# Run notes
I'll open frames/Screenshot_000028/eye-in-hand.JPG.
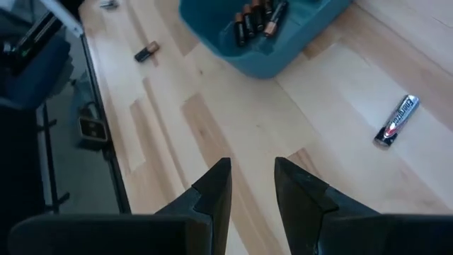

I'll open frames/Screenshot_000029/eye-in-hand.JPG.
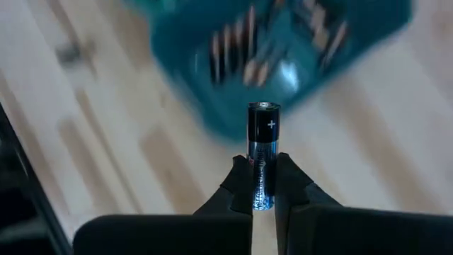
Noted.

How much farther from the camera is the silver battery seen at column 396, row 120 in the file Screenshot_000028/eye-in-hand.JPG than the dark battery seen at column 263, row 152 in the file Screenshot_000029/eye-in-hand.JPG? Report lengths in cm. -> 10.7
